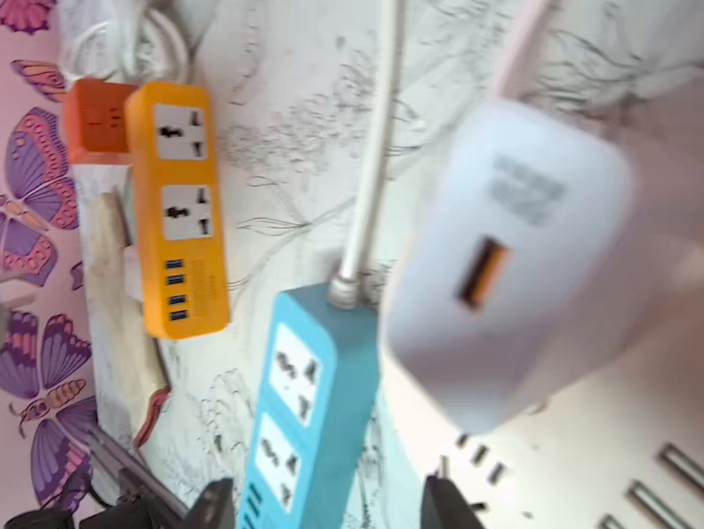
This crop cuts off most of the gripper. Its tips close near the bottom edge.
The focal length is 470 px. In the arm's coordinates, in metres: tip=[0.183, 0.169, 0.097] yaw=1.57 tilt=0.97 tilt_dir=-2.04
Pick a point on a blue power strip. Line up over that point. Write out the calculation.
Blue power strip: pixel (321, 361)
Spot straight below the gripper: (502, 422)
Offset right in the image ≈ -0.085 m
Offset up in the image ≈ -0.006 m, ignoring height (the point only appears above the landing spot because of the viewpoint)
Image right, in the arm's axes = (cos(yaw), sin(yaw)) = (cos(1.57), sin(1.57)) = (0.001, 1.000)
Image up, in the arm's axes = (-sin(yaw), cos(yaw)) = (-1.000, 0.001)
Move = offset right × image right + offset up × image up = -0.085 × (0.001, 1.000) + (-0.006) × (-1.000, 0.001) = (0.006, -0.085) m
New position = tip + move = (0.183, 0.169) + (0.006, -0.085) = (0.189, 0.084) m
Distance to move = √(0.006² + (-0.085)²) = 0.085 m
Already lined up (within 0.02 m)? 0.085 ≥ 0.02, so no
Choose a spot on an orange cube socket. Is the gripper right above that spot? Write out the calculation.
Orange cube socket: pixel (96, 99)
Spot straight below the gripper: (502, 422)
Offset right in the image ≈ -0.383 m
Offset up in the image ≈ 0.140 m
Image right, in the arm's axes = (cos(yaw), sin(yaw)) = (cos(1.57), sin(1.57)) = (0.001, 1.000)
Image up, in the arm's axes = (-sin(yaw), cos(yaw)) = (-1.000, 0.001)
Move = offset right × image right + offset up × image up = -0.383 × (0.001, 1.000) + 0.140 × (-1.000, 0.001) = (-0.140, -0.383) m
New position = tip + move = (0.183, 0.169) + (-0.140, -0.383) = (0.043, -0.214) m
Distance to move = √((-0.140)² + (-0.383)²) = 0.408 m
Lined up (within 0.02 m)? 0.408 ≥ 0.02, so no
